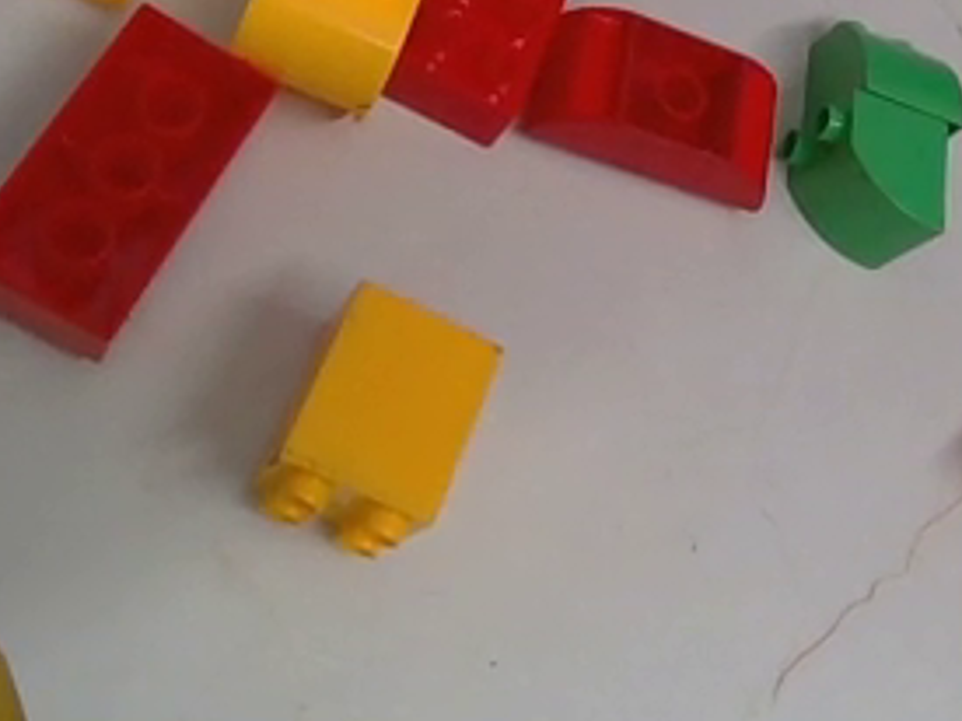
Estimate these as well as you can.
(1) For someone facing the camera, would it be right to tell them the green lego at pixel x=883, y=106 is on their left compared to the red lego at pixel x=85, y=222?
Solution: Yes
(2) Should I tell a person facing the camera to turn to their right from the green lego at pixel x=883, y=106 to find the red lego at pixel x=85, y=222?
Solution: Yes
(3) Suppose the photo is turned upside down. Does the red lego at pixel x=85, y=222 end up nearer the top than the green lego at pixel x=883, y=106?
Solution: Yes
